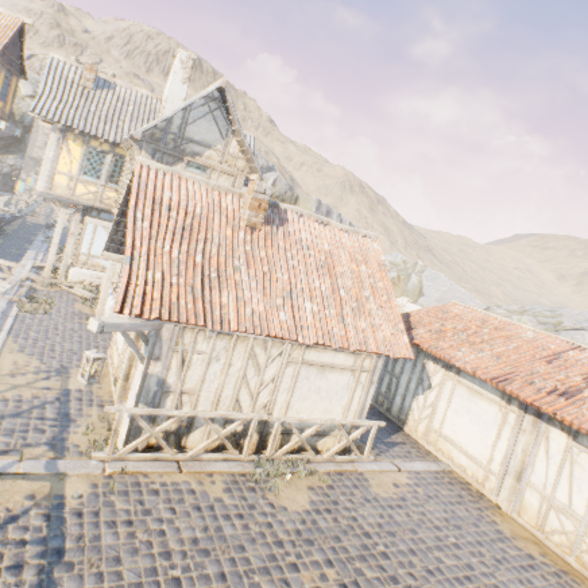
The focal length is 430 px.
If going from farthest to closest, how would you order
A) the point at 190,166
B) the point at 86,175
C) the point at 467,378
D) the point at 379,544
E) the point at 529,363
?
1. the point at 86,175
2. the point at 190,166
3. the point at 467,378
4. the point at 529,363
5. the point at 379,544

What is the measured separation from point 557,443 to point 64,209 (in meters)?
20.2

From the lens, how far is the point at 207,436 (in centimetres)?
988

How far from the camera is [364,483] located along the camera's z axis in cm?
1091

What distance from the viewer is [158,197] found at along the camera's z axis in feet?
33.3

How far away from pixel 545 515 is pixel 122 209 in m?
13.1

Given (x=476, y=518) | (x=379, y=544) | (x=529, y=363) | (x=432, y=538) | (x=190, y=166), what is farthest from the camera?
(x=190, y=166)

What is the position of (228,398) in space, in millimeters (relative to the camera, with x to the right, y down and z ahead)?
(-1461, 2288, 9912)

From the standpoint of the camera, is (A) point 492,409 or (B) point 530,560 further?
(A) point 492,409

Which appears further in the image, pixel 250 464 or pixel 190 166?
pixel 190 166

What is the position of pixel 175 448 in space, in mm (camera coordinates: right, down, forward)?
(-2543, 3277, 9668)

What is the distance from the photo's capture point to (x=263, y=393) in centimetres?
1029

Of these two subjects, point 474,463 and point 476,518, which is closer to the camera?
point 476,518

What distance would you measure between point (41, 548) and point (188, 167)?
12.9 m

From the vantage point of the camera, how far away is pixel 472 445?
41.7 feet

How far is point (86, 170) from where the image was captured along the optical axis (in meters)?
18.8

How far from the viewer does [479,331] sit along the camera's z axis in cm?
1471

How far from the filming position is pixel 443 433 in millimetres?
13649

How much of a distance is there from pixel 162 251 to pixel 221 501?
5.17m

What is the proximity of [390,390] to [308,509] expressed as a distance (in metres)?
7.41

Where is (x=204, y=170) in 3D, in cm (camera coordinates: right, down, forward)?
(-350, -487, 1650)

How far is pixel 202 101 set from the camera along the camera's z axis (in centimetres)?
1591

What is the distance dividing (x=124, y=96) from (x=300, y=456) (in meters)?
18.1
